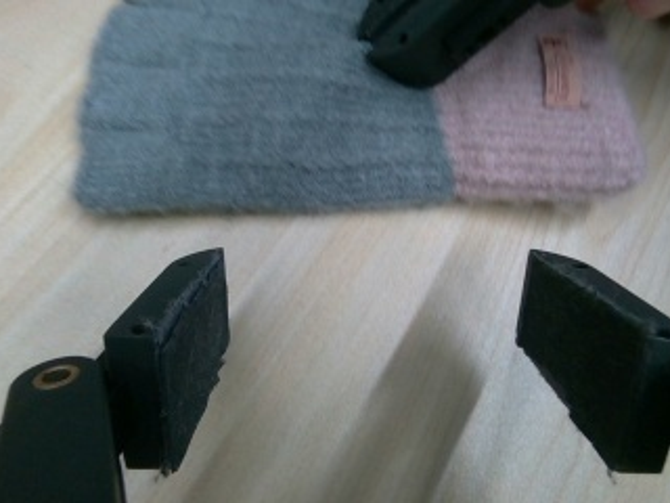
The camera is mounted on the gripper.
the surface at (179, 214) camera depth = 5 in
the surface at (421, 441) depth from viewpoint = 4 in
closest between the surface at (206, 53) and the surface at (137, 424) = the surface at (137, 424)
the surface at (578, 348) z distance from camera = 3 in
